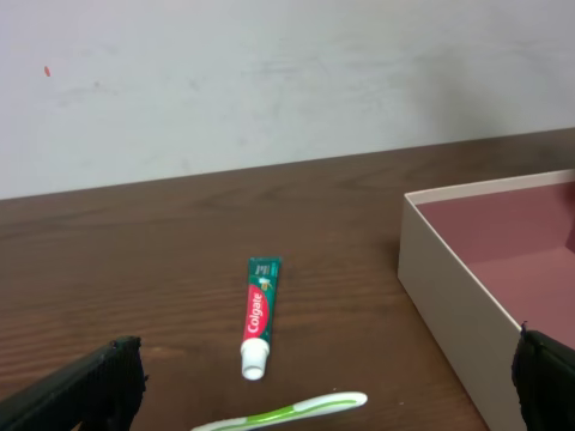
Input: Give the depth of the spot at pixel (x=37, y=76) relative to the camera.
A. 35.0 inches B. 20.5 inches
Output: B. 20.5 inches
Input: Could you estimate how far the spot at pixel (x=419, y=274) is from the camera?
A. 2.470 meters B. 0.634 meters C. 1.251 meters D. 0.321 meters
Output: D. 0.321 meters
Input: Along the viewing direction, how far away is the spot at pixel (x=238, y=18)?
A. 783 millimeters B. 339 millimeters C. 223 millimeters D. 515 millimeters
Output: D. 515 millimeters
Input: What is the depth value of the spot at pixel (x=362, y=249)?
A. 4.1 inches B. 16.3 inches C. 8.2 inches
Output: B. 16.3 inches
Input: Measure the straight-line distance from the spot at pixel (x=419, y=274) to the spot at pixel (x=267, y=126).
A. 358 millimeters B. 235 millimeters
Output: A. 358 millimeters
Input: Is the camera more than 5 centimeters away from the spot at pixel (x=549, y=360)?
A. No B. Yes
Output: B. Yes
